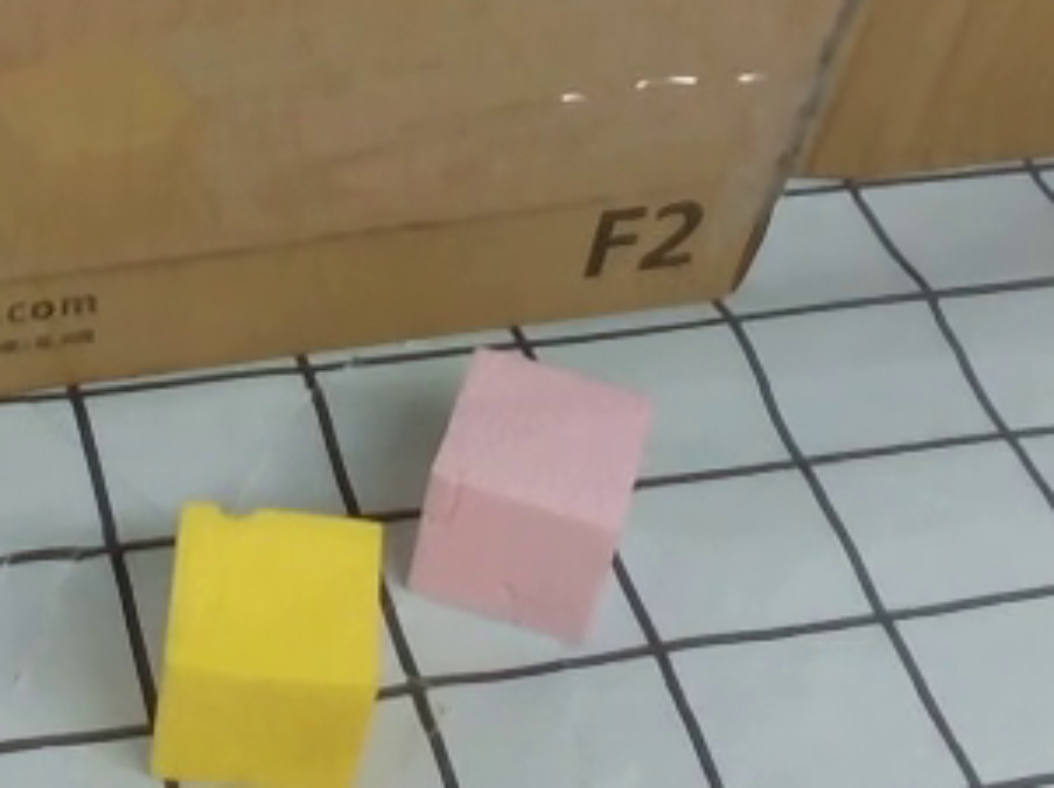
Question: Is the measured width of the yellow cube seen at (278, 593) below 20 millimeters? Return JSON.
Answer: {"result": false}

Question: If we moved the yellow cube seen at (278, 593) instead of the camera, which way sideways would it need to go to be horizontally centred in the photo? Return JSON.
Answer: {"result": "right"}

